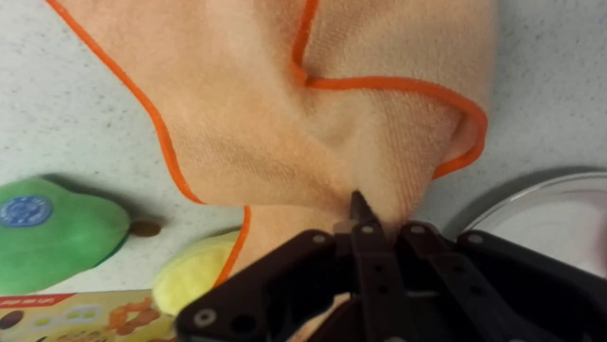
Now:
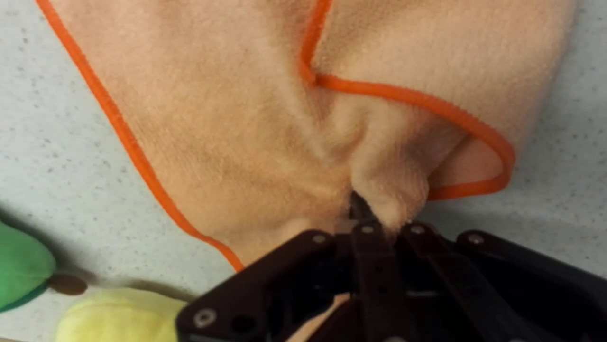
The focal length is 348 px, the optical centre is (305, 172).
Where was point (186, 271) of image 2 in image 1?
hidden
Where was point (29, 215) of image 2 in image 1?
[96, 174]
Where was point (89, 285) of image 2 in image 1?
[161, 225]
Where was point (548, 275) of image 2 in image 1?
on the gripper
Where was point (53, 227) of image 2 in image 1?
[119, 180]
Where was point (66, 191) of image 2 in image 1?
[125, 143]
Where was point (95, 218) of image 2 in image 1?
[155, 163]
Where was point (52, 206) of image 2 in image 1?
[115, 160]
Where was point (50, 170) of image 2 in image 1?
[107, 126]
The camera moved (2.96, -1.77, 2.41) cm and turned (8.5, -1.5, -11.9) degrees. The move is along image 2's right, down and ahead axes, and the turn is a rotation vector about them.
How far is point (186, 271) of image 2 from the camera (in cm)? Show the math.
In image 1: hidden, so can't triangulate
Depth: about 20.6 cm
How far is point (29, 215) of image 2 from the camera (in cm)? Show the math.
In image 1: (96, 174)
Lens distortion: small
With the camera's turn undone = (96, 174) rotated by (-8.5, 1.5, 11.9) degrees = (106, 183)
Disparity in x = 106 - 29 = 77 px
Pixels from centre = 106 - 305 = -199 px
Depth = (focal length * move right - pixels from centre * move ahead) / disparity = (348 * 2.96 - (-199) * 2.41) / 77 = (1030.08 - (-479.59)) / 77 = 1509.67 / 77 = 19.6 cm
